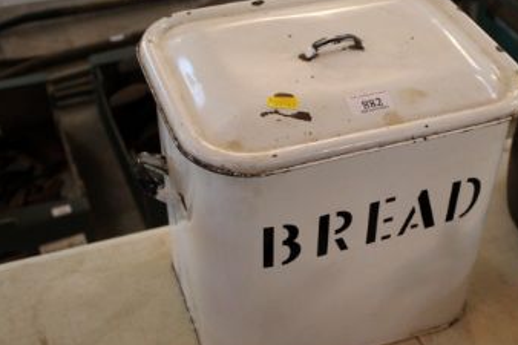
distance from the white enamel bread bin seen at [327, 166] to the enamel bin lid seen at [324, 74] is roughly 9 cm
